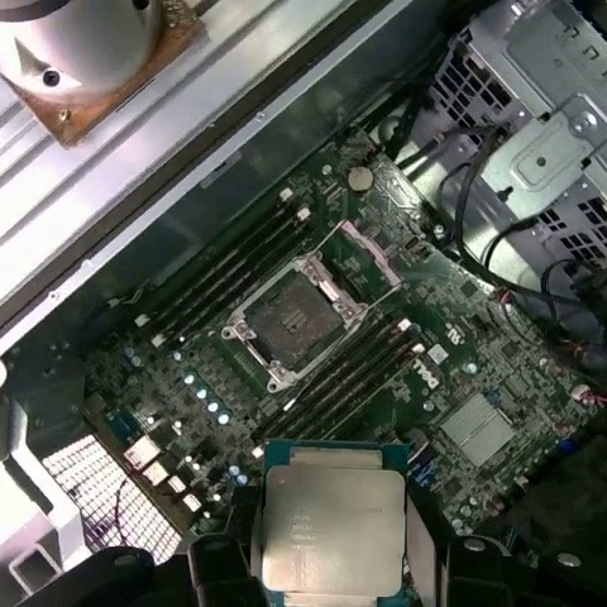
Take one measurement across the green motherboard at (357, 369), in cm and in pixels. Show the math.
Real size ≈ 27.8 cm
Edge pixels: (201, 504), (469, 274)
Size in the image = sqrt((469 - 201)^2 + (504 - 274)^2) = 353 px
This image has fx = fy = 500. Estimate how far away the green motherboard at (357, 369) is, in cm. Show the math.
Distance from the camera = focal length * real size / size in the image = 500 * 27.8 / 353 = 39.4 cm
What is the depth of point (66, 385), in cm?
32.5
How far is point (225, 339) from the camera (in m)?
0.397
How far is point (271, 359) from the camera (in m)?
0.395
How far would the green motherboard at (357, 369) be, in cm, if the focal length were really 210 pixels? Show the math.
Distance from the camera = focal length * real size / size in the image = 210 * 27.8 / 353 = 16.5 cm
